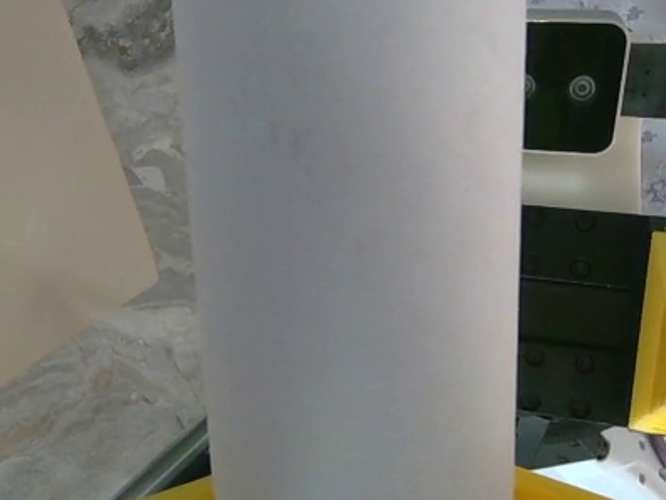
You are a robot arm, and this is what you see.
Camera distance of the spot at (207, 15)?
50 millimeters.

Camera distance of the spot at (9, 255)?
428 millimeters.

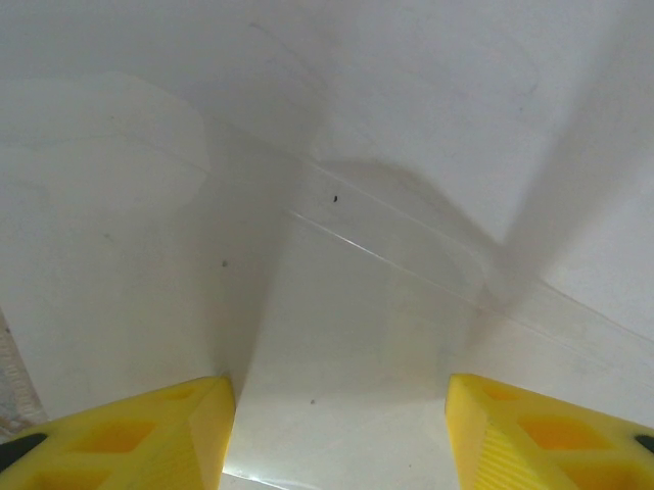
Camera distance of the spot at (528, 381)?
97 millimeters.

Camera distance of the spot at (109, 267)?
79 millimeters.

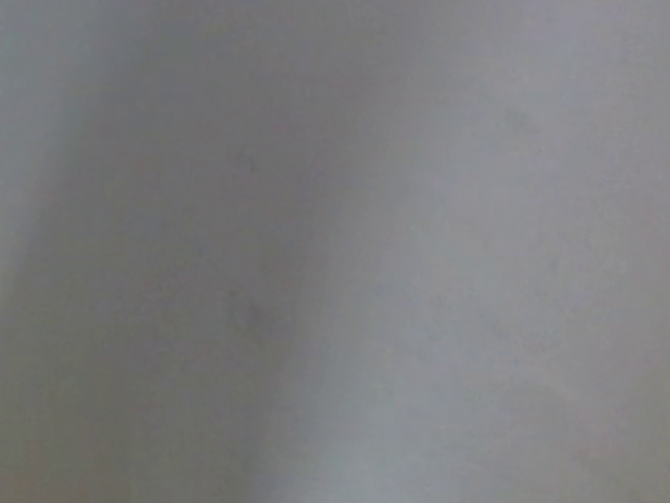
Camera distance of the spot at (264, 24)?
98 millimeters.

Camera distance of the spot at (491, 101)?
115 millimeters.

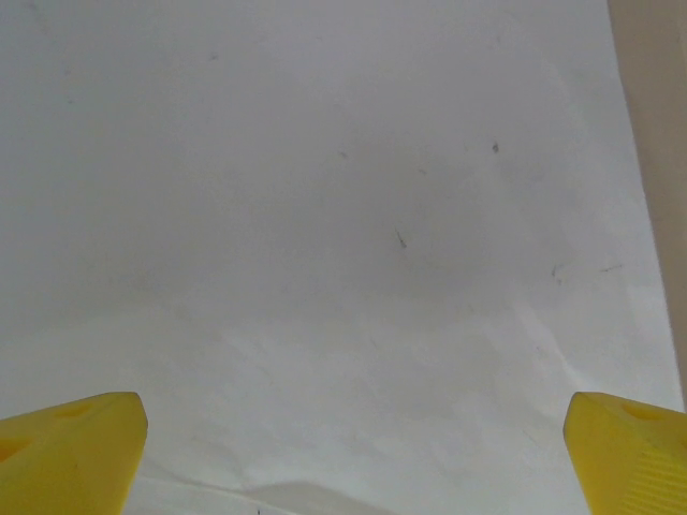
Camera distance of the spot at (25, 99)?
116 millimeters.

Camera distance of the spot at (541, 176)?
122 millimeters.

